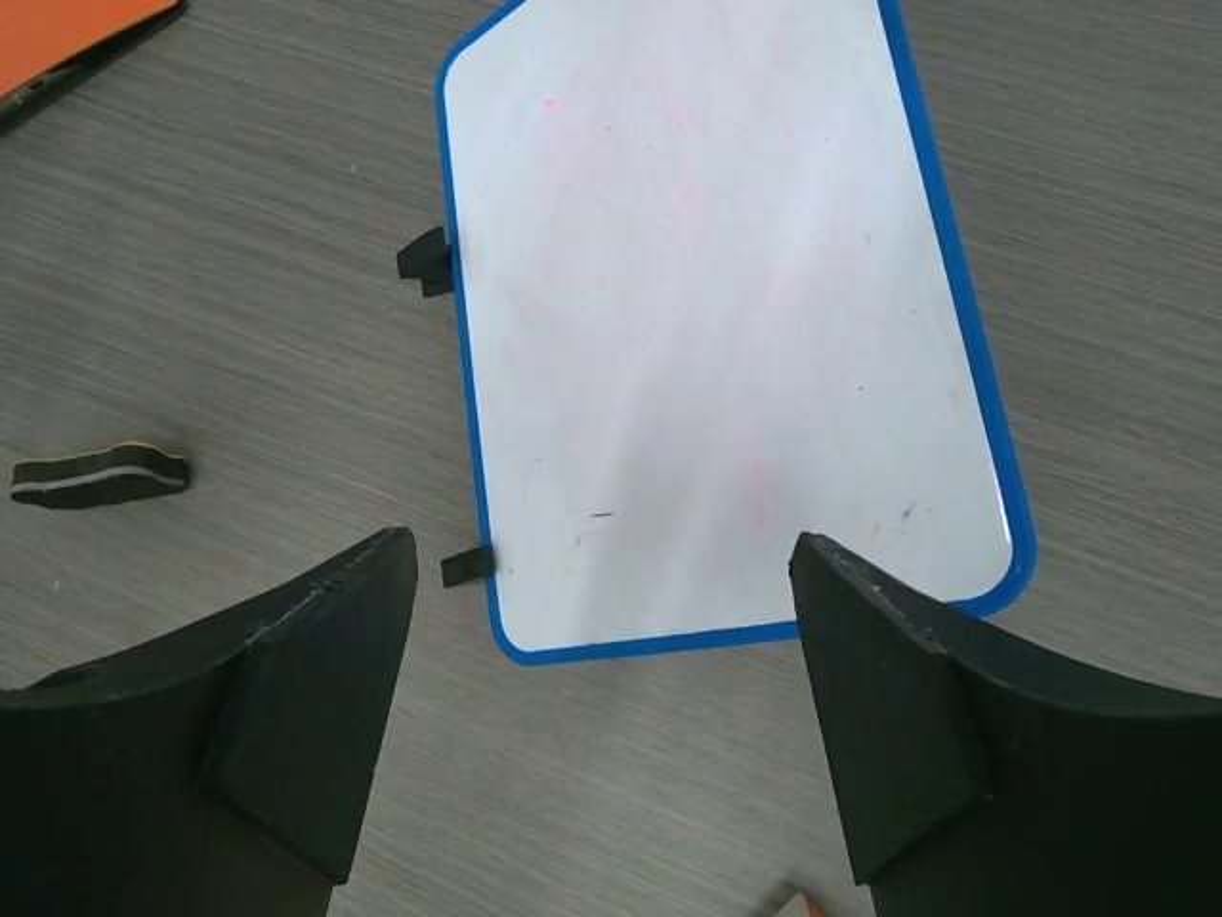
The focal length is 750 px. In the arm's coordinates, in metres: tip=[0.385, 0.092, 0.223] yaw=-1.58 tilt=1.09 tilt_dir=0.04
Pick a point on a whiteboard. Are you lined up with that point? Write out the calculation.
Whiteboard: at (726, 325)
Going straight down, the gripper lands at: (642, 581)
Offset right in the picture ≈ 0.032 m
Offset up in the picture ≈ 0.087 m
Picture right, in the arm's axes = (cos(yaw), sin(yaw)) = (cos(-1.58), sin(-1.58)) = (-0.009, -1.000)
Picture up, in the arm's axes = (-sin(yaw), cos(yaw)) = (1.000, -0.009)
Move = offset right * picture right + offset up * picture up = 0.032 * (-0.009, -1.000) + 0.087 * (1.000, -0.009) = (0.087, -0.033) m
Target = tip + move = (0.385, 0.092) + (0.087, -0.033) = (0.472, 0.059) m
Distance to move = sqrt(0.087^2 + (-0.033)^2) = 0.093 m
Lined up (within 0.02 m)? 0.093 >= 0.02, so no
